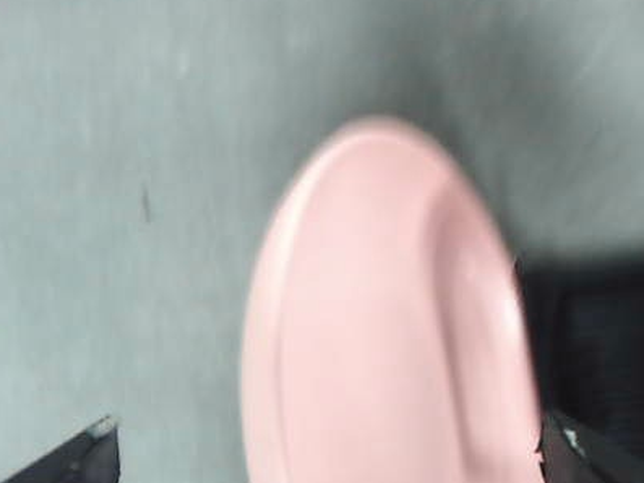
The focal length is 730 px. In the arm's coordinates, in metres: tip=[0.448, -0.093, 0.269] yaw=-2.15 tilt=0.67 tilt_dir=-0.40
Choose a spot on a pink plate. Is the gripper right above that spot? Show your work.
Pink plate: pixel (393, 391)
Where the gripper would land: (393, 462)
Error right in the picture ~ 0.001 m
Error up in the picture ~ 0.024 m
Picture right, in the arm's axes = (cos(yaw), sin(yaw)) = (cos(-2.15), sin(-2.15)) = (-0.547, -0.837)
Picture up, in the arm's axes = (-sin(yaw), cos(yaw)) = (0.837, -0.547)
Move = error right * picture right + error up * picture up = 0.001 * (-0.547, -0.837) + 0.024 * (0.837, -0.547) = (0.020, -0.014) m
New position = tip + move = (0.448, -0.093) + (0.020, -0.014) = (0.468, -0.107) m
Distance to move = sqrt(0.020**2 + (-0.014)**2) = 0.024 m
Lined up (within 0.02 m)? 0.024 >= 0.02, so no
